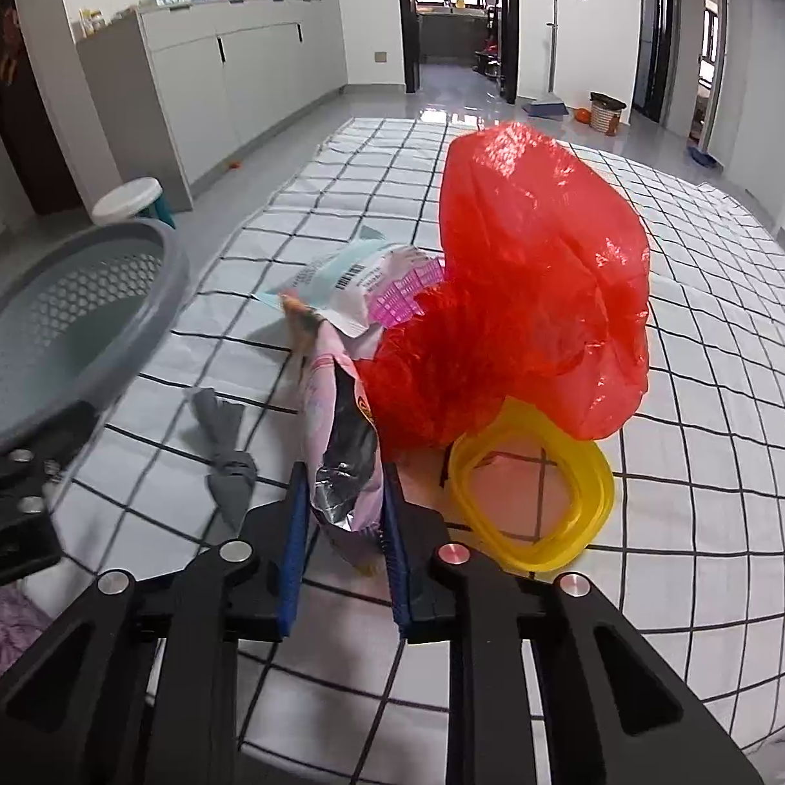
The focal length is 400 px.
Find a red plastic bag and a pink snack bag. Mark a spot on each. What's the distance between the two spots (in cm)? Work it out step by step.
Red plastic bag: pixel (535, 315), depth ≈ 9.7 cm
Pink snack bag: pixel (342, 446), depth ≈ 10.9 cm
Offset in the image plane ≈ 6.3 cm
Depth offset = 10.9 - 9.7 = 1.2 cm
Total distance = sqrt(offset in the image plane^2 + depth offset^2) = sqrt(6.3^2 + 1.2^2) = 6.4 cm
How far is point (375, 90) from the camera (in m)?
2.441
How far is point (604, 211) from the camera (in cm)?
10.2
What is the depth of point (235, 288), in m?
0.263
